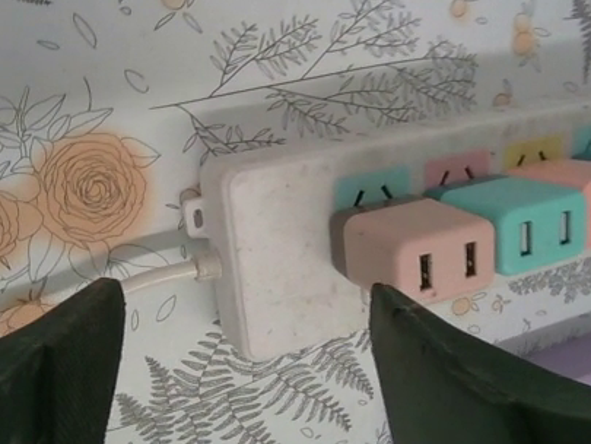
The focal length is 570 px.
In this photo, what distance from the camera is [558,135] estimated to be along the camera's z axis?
267mm

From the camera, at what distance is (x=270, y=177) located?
206 mm

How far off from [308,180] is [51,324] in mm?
125

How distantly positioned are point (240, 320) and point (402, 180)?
8.5 centimetres

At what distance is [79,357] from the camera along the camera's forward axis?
107mm

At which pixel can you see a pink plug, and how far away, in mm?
(420, 256), 192 mm

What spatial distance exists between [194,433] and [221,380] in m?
0.026

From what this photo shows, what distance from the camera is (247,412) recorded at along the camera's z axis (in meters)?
0.260

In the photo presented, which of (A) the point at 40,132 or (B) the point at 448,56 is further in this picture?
(B) the point at 448,56

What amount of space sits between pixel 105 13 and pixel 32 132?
50mm

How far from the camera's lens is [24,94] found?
7.50 inches

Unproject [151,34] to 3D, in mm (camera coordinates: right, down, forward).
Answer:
(-53, -69, 206)

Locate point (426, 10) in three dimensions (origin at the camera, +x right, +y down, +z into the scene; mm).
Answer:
(58, -93, 258)

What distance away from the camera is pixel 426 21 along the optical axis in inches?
10.22

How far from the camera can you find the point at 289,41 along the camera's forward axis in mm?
232

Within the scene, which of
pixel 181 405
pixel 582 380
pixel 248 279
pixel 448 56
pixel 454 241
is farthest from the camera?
pixel 582 380

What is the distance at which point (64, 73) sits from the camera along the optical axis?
0.641 feet

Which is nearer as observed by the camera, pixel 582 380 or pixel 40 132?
pixel 40 132

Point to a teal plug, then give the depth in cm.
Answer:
(530, 219), 20.4 cm
